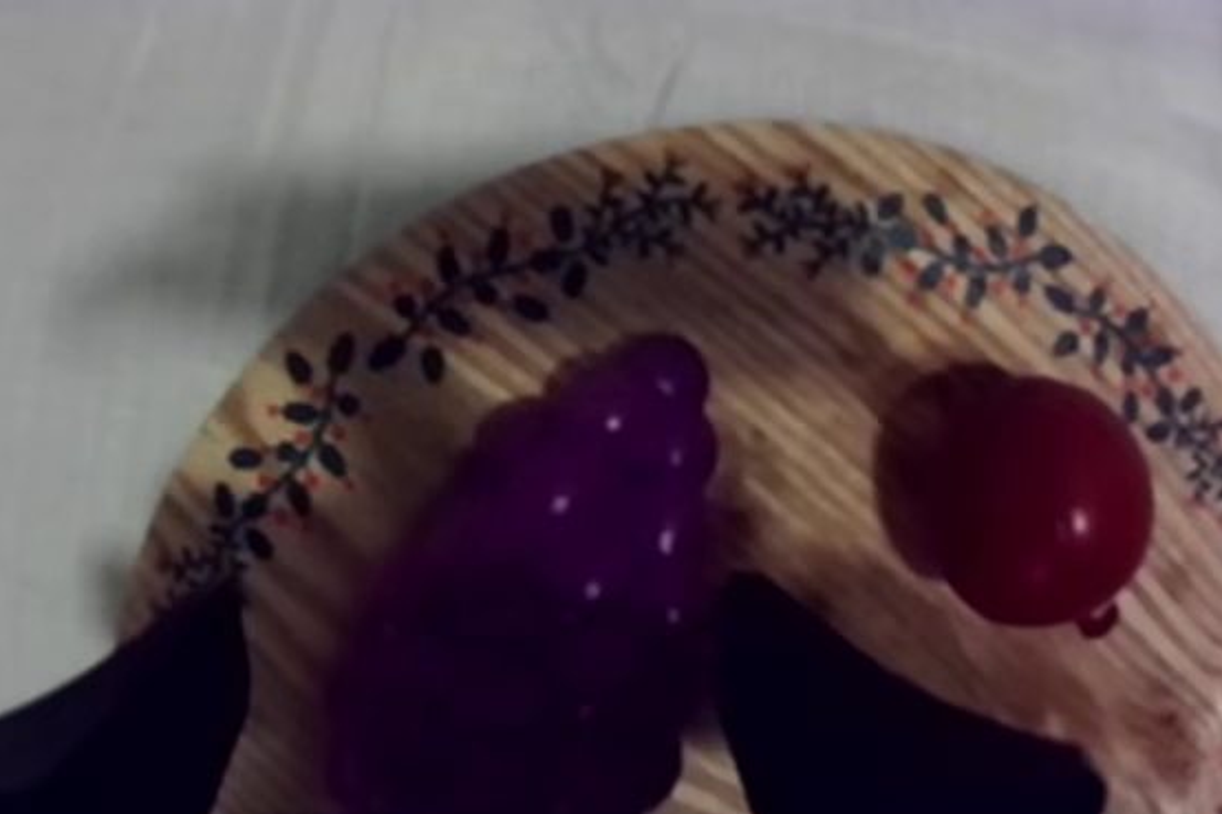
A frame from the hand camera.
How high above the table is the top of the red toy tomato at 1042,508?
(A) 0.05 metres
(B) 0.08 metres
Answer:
(A)
